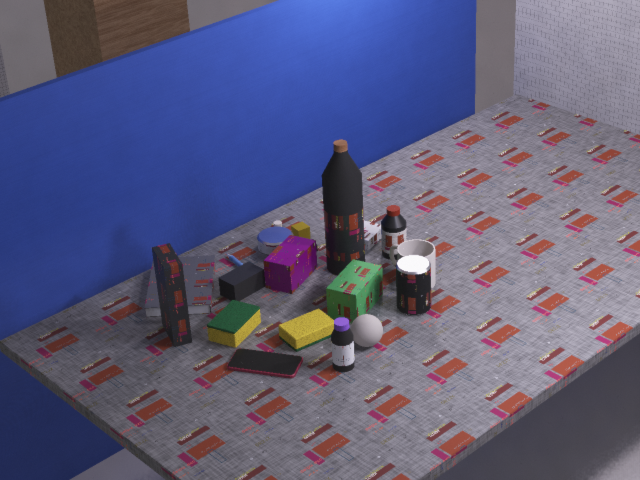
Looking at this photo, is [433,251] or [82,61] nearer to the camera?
[433,251]

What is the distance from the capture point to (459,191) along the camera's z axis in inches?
121.11

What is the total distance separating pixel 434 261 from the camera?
2673mm

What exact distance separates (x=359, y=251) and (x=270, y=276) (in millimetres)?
207

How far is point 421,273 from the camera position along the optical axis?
2.55 metres

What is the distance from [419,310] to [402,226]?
0.25 metres

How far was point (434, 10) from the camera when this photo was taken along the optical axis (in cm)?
347.0

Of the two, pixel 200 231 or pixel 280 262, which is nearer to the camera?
pixel 280 262

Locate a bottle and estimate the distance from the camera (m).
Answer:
[343,210], 2.671 m

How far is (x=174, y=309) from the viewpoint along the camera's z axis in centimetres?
250.7

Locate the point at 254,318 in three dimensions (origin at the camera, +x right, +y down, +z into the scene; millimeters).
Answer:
(-138, 165, 2580)

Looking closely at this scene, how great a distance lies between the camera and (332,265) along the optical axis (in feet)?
9.04

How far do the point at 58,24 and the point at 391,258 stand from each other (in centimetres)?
196.2

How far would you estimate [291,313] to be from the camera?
2637 millimetres

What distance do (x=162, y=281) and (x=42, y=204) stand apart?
1.455 ft

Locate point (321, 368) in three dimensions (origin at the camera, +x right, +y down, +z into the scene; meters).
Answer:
(0.003, 0.257, 2.458)

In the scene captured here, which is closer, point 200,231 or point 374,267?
point 374,267

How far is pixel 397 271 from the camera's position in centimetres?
257.1

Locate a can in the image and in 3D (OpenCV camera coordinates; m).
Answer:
(272, 238), at (-0.110, -0.003, 2.850)
